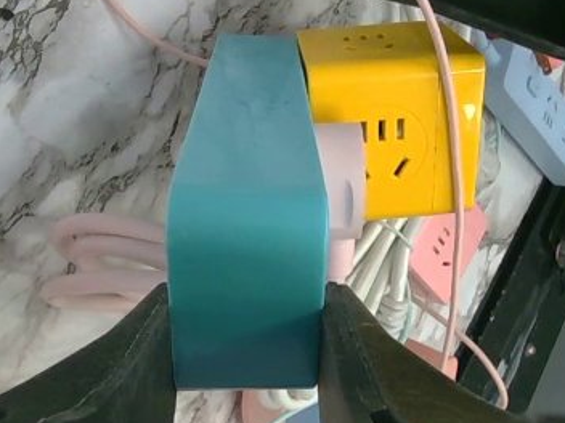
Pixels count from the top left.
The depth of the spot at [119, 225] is 25 centimeters.
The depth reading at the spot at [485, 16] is 20 centimeters.
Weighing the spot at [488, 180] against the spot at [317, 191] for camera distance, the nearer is the spot at [317, 191].
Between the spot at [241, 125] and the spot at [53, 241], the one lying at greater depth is the spot at [53, 241].
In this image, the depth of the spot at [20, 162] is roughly 25 centimeters.
